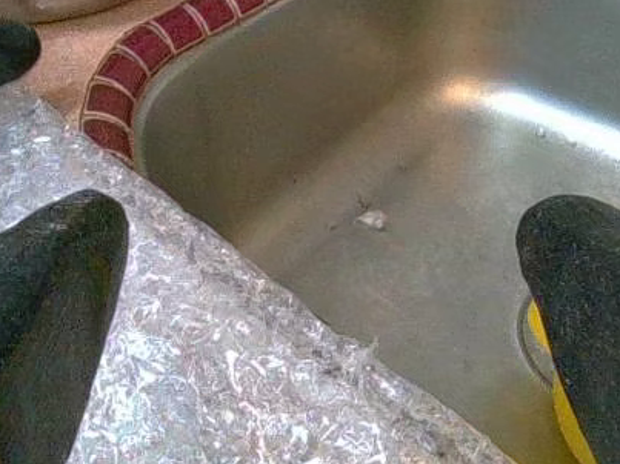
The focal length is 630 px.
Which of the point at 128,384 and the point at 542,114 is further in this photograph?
the point at 542,114

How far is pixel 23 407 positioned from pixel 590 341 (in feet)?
0.23

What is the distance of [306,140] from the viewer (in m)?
0.36

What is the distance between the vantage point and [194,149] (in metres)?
0.28

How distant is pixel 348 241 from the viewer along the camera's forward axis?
0.38 meters

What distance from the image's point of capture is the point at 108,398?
0.12 m

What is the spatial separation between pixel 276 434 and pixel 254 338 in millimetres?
20

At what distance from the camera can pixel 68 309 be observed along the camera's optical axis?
7.5 centimetres

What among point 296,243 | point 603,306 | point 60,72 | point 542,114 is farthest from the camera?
point 542,114

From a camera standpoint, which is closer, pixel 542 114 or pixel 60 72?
pixel 60 72

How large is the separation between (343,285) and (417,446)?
250 mm

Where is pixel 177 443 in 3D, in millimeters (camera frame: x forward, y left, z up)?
(113, 24, -38)

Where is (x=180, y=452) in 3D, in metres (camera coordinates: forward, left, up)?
(0.112, 0.023, -0.039)

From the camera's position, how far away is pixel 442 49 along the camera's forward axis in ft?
1.34

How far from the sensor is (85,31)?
0.24m

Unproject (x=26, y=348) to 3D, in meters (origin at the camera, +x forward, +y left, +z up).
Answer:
(0.064, 0.030, -0.012)

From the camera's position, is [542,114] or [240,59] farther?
[542,114]

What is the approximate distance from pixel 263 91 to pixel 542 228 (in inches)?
9.10

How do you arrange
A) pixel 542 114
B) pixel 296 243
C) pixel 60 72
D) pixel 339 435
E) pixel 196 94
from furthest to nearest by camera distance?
1. pixel 542 114
2. pixel 296 243
3. pixel 196 94
4. pixel 60 72
5. pixel 339 435

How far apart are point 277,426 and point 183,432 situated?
0.02 m

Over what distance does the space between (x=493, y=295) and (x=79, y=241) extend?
0.31 meters

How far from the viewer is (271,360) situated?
122 mm

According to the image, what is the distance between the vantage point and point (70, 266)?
7.6 cm
